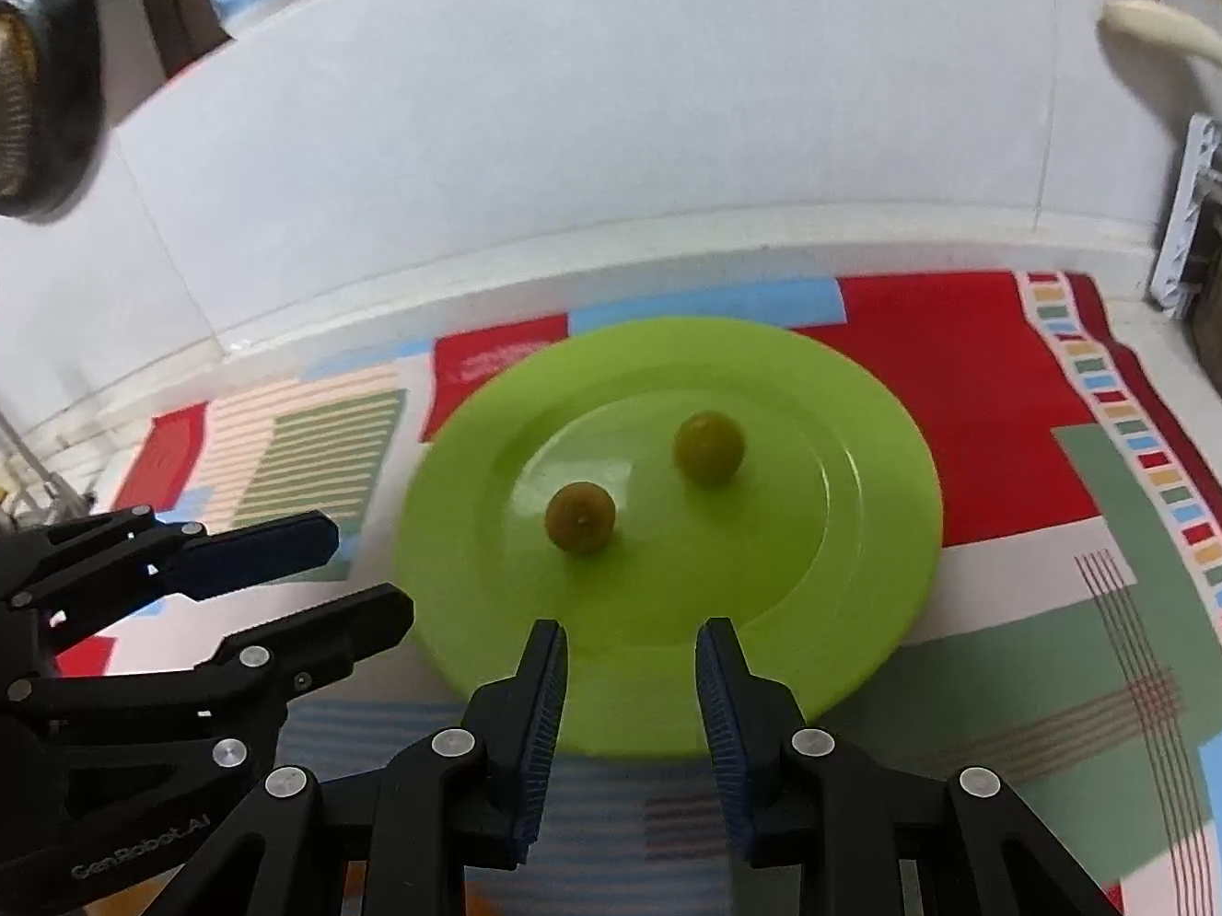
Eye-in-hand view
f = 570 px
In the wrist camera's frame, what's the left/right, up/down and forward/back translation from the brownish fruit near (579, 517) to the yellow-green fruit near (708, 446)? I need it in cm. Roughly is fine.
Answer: right by 5, then up by 3, then forward by 1
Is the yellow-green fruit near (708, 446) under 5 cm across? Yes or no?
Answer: yes
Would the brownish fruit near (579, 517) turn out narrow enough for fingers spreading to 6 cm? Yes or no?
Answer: yes
